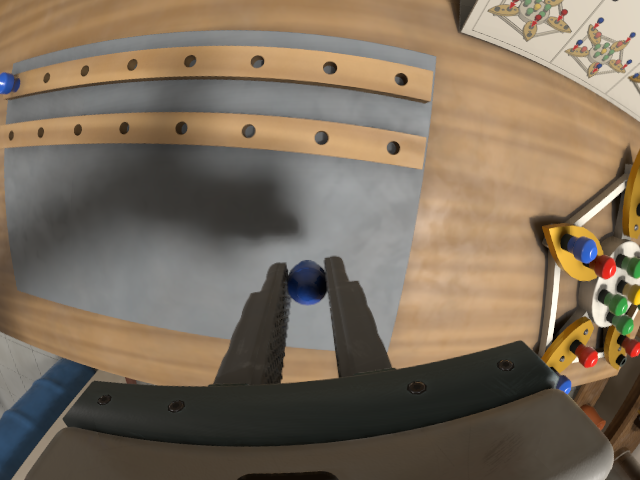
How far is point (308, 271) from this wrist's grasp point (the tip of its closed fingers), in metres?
0.02

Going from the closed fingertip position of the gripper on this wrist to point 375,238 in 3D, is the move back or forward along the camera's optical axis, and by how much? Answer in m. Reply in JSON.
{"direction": "forward", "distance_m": 0.079}

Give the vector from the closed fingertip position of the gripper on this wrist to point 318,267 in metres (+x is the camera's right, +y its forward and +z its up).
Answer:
(0.007, -0.014, 0.007)

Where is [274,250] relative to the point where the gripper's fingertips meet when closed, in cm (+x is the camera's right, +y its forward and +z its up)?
(-3.3, 7.9, 1.4)

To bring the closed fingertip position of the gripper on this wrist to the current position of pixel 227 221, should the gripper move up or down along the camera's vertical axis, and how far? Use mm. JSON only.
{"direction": "up", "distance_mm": 41}

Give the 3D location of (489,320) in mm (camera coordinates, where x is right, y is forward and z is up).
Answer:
(195, 324, -93)

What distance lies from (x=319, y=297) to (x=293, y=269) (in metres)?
0.02

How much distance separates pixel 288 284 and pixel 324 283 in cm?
2.1

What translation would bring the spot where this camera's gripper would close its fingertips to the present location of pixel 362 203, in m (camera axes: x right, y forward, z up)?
(0.045, 0.070, 0.056)

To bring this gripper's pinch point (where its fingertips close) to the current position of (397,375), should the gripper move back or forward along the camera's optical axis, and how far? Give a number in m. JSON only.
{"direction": "back", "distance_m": 0.135}

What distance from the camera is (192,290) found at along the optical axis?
0.29 meters

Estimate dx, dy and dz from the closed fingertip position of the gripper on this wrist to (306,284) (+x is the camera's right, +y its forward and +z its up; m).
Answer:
(0.000, -0.026, -0.002)

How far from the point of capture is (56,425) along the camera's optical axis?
81.2 centimetres

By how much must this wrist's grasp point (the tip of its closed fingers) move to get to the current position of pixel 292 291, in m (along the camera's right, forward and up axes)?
(-0.008, -0.021, -0.006)

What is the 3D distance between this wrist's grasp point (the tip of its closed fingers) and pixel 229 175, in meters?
0.12

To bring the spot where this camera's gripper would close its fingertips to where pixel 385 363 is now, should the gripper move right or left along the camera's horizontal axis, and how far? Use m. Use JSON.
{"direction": "right", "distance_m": 0.028}

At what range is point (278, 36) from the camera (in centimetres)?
23.7

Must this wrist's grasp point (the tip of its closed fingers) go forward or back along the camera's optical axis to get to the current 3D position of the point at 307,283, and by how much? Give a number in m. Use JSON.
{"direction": "back", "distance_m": 0.026}

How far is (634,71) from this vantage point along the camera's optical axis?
0.19 m

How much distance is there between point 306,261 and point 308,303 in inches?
1.04
